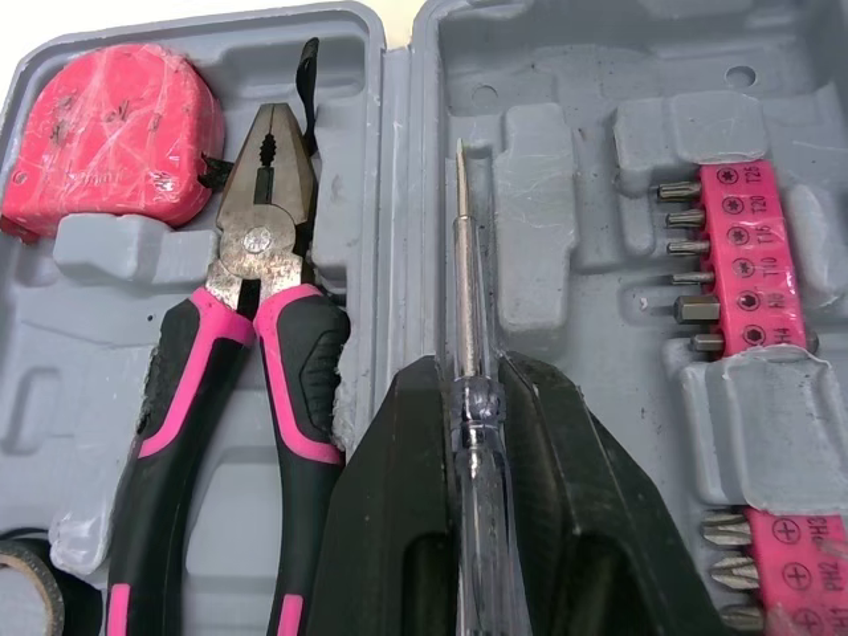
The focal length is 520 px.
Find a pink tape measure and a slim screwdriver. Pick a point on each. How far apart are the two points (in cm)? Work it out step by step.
Pink tape measure: at (107, 133), depth ≈ 14.7 cm
Slim screwdriver: at (463, 293), depth ≈ 11.5 cm
Difference across the image ≈ 11.0 cm
Depth difference = 14.7 − 11.5 = 3.2 cm
Total distance = √(difference across the image² + depth difference²) = √(11.0² + 3.2²) = 11.5 cm
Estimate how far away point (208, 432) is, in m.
0.13
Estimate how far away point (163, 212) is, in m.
0.14
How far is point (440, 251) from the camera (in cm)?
12.3
